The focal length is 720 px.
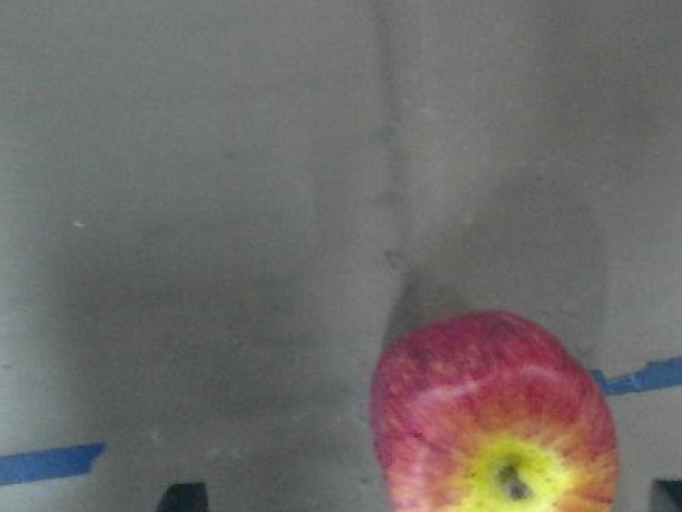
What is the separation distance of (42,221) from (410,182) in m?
0.114

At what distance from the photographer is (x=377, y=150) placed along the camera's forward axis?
0.738ft

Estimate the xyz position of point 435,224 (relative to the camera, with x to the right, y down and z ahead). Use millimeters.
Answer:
(30, -10, 231)

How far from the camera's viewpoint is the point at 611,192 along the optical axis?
231 millimetres

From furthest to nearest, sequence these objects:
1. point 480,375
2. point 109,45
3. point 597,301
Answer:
1. point 597,301
2. point 109,45
3. point 480,375

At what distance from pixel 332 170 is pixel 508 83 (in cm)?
6.2

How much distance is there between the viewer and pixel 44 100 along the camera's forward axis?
0.714 feet

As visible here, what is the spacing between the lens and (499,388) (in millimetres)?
180

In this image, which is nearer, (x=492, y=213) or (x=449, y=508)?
(x=449, y=508)

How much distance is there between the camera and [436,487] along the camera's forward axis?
0.186 meters

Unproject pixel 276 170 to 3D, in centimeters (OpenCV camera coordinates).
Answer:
(-2.0, -2.7, 22.5)

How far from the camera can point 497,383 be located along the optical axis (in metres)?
0.180

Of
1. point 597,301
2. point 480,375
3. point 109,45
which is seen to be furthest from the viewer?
point 597,301

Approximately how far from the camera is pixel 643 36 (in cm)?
22.1

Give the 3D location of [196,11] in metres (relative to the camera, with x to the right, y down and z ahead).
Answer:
(-0.043, -0.073, 0.214)

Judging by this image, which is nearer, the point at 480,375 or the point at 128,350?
the point at 480,375

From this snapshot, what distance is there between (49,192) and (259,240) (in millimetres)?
65

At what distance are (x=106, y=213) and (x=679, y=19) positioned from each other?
0.190 metres

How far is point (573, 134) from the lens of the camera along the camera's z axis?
0.743 ft

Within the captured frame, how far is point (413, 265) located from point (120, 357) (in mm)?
98

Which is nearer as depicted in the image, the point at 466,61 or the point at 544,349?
the point at 544,349

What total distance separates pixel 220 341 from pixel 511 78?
125 millimetres

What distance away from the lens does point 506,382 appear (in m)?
0.180
